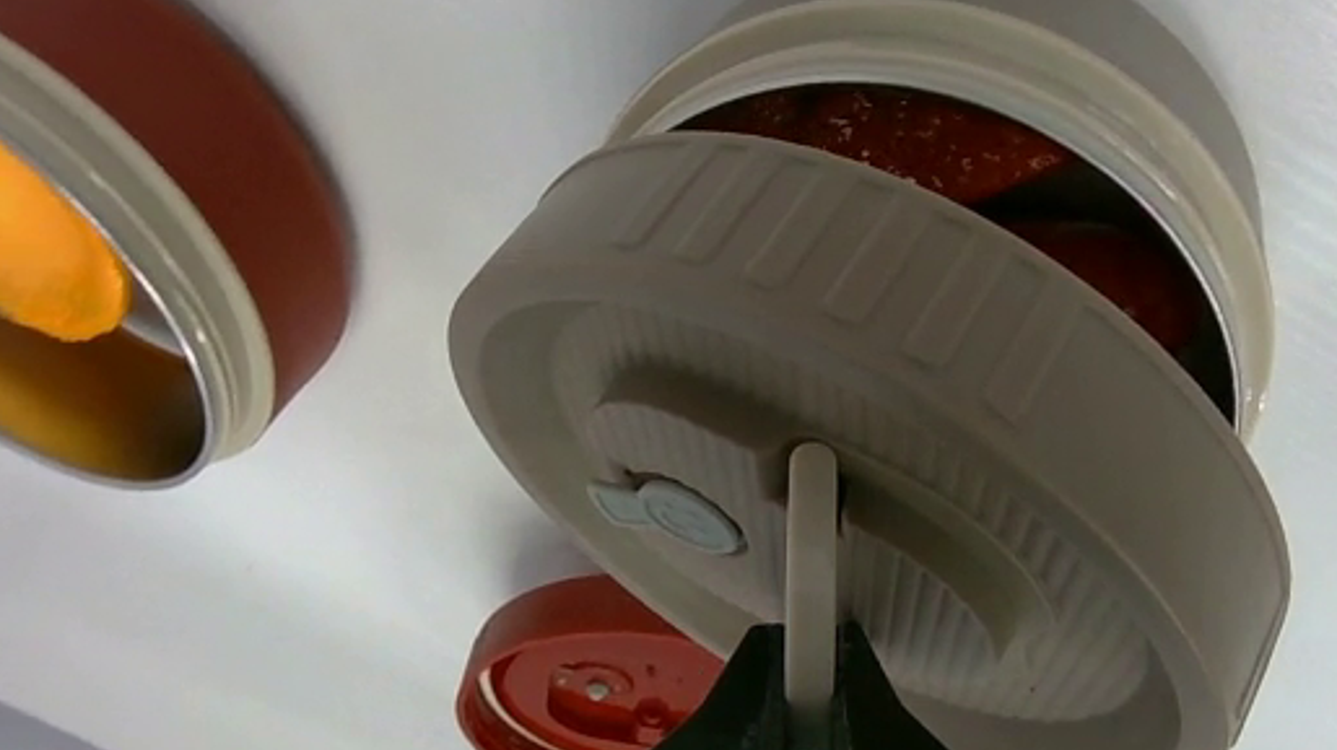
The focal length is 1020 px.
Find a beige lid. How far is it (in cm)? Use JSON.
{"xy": [1065, 554], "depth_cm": 10.4}
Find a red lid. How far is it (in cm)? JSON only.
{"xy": [582, 678], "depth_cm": 30.7}
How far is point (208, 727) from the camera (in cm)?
51.0
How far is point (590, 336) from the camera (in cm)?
11.7
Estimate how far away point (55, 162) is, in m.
0.180
